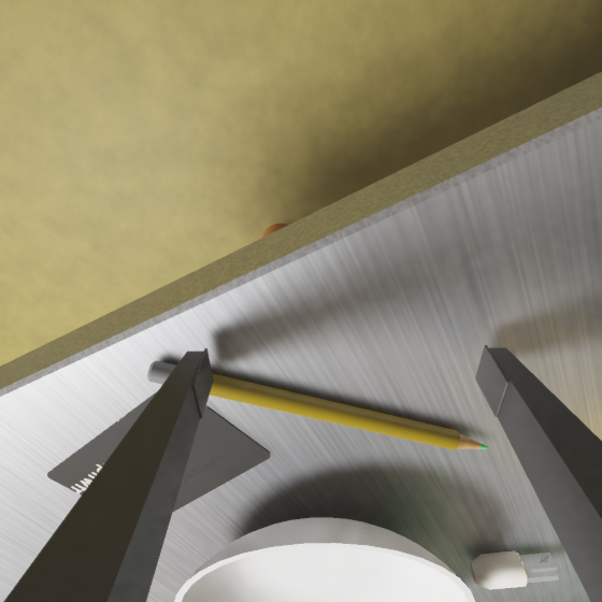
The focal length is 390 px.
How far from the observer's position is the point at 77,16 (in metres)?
0.678

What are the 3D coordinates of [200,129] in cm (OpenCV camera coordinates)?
(-20.1, -34.2, 77.1)

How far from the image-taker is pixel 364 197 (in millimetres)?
123

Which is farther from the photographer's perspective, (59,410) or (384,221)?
(59,410)

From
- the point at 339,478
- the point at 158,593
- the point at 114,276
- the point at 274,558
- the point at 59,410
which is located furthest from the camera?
the point at 114,276

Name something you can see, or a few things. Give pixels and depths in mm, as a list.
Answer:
- pen (325, 410): 138 mm
- plug (513, 569): 189 mm
- bowl (324, 567): 201 mm

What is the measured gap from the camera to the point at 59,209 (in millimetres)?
859

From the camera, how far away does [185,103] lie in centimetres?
74.7

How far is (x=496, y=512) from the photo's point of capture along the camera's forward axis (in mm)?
181

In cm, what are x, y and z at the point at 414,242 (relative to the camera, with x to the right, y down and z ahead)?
(3.3, -1.7, 11.1)

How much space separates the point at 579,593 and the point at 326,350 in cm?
23.3

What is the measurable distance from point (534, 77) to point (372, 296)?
2.745 feet

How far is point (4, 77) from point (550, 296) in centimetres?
97.4

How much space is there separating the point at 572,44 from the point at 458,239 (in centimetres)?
85.3

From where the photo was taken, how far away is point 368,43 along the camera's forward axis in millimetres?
694

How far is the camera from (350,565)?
200 millimetres

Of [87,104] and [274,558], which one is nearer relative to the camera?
[274,558]

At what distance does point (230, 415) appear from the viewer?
0.488 ft
